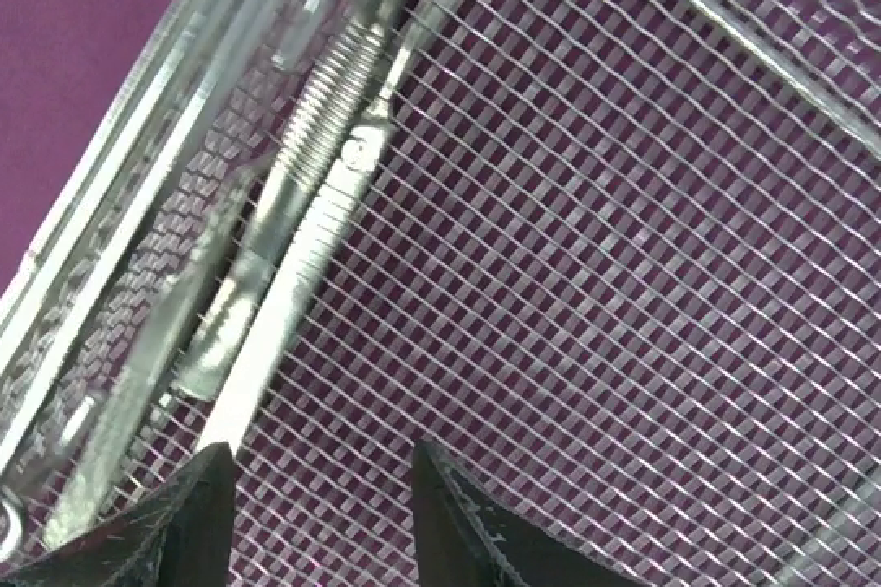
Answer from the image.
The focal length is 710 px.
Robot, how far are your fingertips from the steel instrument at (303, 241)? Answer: 5 cm.
